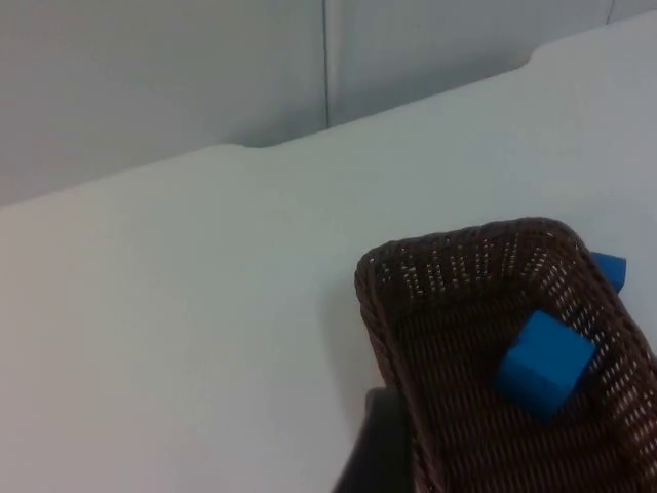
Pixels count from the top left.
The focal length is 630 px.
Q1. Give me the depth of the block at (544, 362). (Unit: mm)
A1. It's about 452 mm away.

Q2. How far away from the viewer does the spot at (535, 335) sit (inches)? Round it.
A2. Looks like 18 in.

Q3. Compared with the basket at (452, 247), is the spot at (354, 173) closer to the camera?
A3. no

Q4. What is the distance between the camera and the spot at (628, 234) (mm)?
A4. Its depth is about 612 mm.

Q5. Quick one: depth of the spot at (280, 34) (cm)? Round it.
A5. Roughly 63 cm.

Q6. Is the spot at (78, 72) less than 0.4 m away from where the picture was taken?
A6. no

